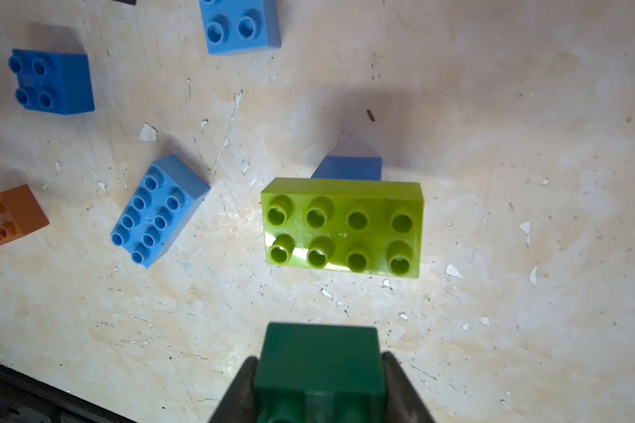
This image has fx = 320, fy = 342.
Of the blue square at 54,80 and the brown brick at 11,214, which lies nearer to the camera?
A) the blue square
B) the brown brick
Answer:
A
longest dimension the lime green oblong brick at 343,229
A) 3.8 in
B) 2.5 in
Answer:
B
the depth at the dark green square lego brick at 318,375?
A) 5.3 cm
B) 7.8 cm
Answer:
B
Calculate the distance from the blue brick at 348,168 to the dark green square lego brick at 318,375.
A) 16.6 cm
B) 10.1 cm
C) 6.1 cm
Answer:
B
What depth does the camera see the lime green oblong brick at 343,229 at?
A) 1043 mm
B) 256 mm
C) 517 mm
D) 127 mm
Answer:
D
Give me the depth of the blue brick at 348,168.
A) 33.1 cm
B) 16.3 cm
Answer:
B
